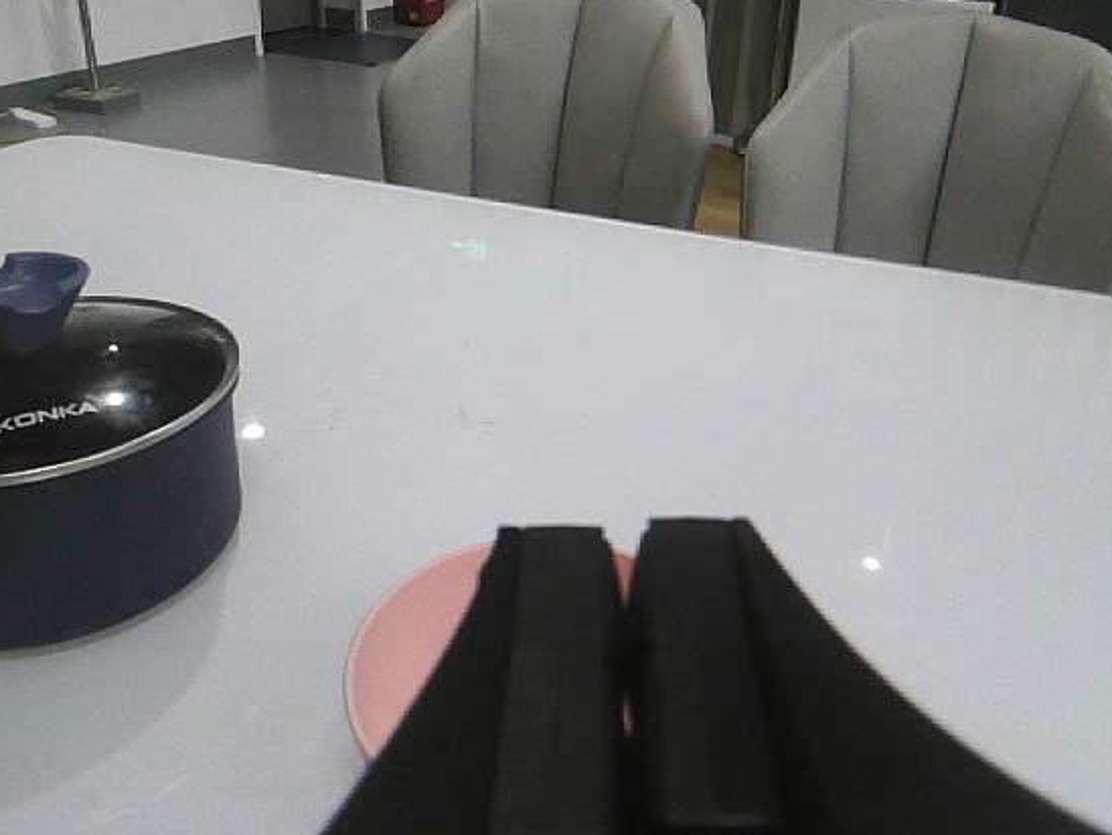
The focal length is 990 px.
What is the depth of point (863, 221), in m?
1.349
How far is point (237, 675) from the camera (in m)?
0.413
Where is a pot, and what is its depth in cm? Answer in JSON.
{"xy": [96, 418], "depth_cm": 40.4}
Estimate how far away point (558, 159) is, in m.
1.513
